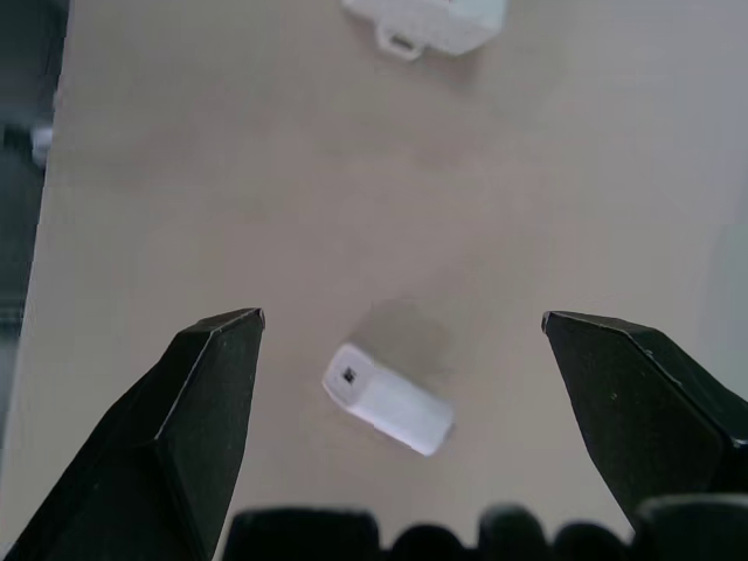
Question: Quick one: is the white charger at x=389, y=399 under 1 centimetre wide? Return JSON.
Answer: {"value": false}

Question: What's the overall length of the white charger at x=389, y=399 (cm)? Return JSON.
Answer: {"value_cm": 6.1}

